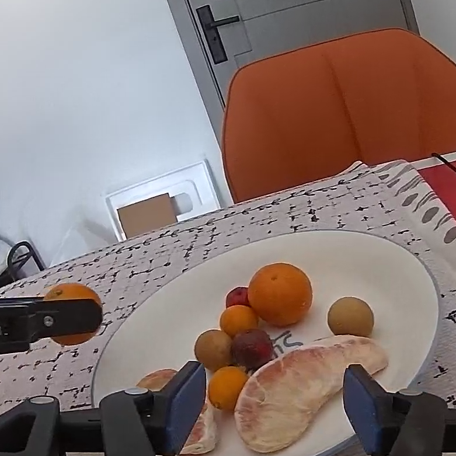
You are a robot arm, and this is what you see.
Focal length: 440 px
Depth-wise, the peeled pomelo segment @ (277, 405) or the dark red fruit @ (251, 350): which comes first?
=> the peeled pomelo segment
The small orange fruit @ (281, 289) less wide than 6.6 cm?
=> yes
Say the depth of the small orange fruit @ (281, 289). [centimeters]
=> 26.2 cm
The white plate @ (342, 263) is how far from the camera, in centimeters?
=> 28.6 cm
